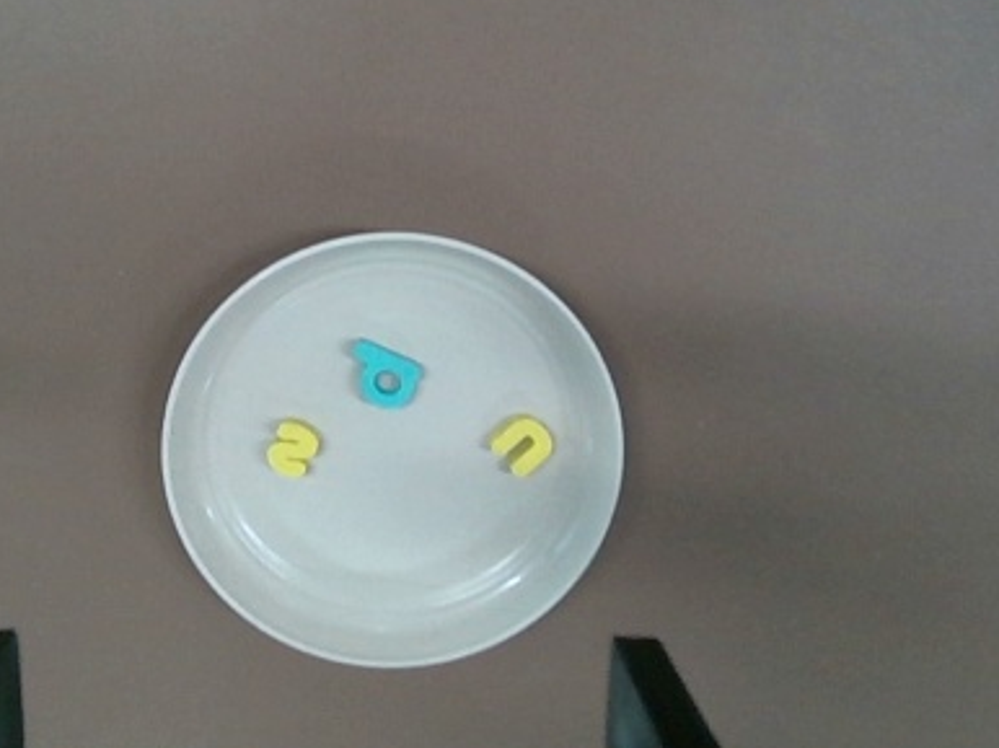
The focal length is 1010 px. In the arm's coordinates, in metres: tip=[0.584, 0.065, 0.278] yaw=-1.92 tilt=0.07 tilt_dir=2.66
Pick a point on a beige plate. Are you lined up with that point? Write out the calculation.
Beige plate: at (384, 562)
Where the gripper would land: (364, 313)
Offset right in the image ≈ 0.007 m
Offset up in the image ≈ -0.120 m
Image right, in the arm's axes = (cos(yaw), sin(yaw)) = (cos(-1.92), sin(-1.92)) = (-0.342, -0.940)
Image up, in the arm's axes = (-sin(yaw), cos(yaw)) = (0.940, -0.342)
Move = offset right · image right + offset up · image up = 0.007 · (-0.342, -0.940) + (-0.120) · (0.940, -0.342) = (-0.115, 0.034) m
New position = tip + move = (0.584, 0.065) + (-0.115, 0.034) = (0.469, 0.099) m
Distance to move = √((-0.115)² + 0.034²) = 0.120 m
Lined up (within 0.02 m)? 0.120 ≥ 0.02, so no
